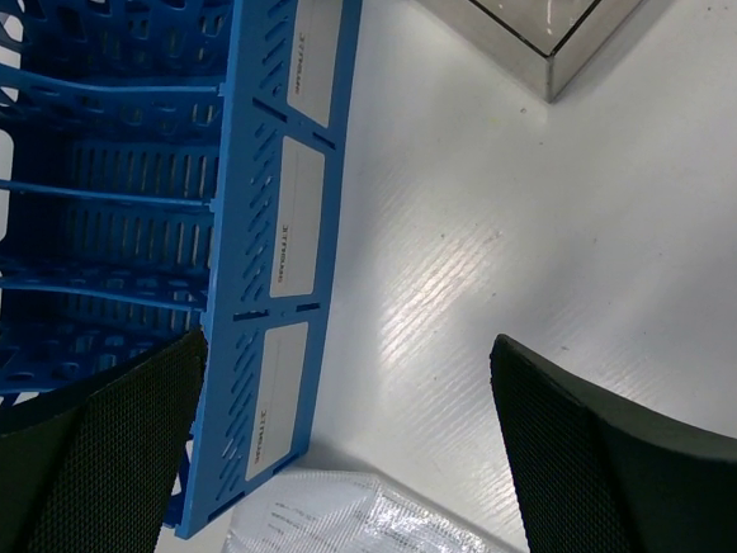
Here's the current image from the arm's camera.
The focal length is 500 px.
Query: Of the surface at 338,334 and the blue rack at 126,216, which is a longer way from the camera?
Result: The blue rack at 126,216 is more distant.
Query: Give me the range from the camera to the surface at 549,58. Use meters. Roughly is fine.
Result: Its depth is about 0.23 meters.
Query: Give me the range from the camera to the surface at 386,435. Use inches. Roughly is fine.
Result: 13 inches, roughly.
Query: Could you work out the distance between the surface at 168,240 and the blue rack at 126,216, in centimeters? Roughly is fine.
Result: I get 4 centimeters.
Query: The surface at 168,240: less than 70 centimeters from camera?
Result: yes
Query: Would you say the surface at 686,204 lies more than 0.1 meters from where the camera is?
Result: yes
